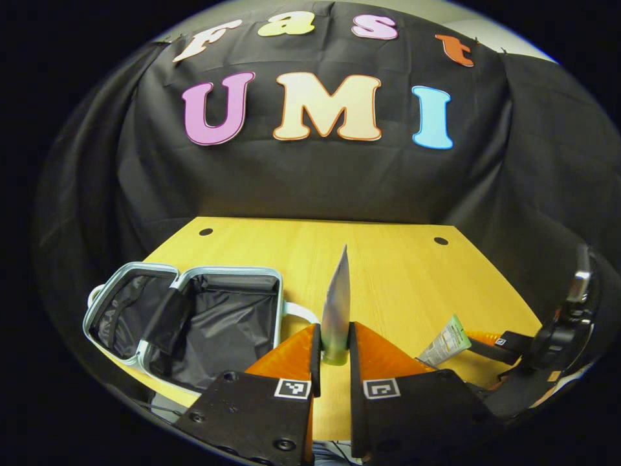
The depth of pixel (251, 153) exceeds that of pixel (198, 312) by 29.4 cm.
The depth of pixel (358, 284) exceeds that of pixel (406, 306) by 7.7 cm.
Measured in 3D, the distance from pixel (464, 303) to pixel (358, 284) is 26.6 cm.
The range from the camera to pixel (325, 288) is 44.9 cm.
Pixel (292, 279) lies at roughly 47.9 cm from the camera.
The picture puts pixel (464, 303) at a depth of 35.4 cm.
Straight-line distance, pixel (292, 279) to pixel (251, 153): 49.4 cm.
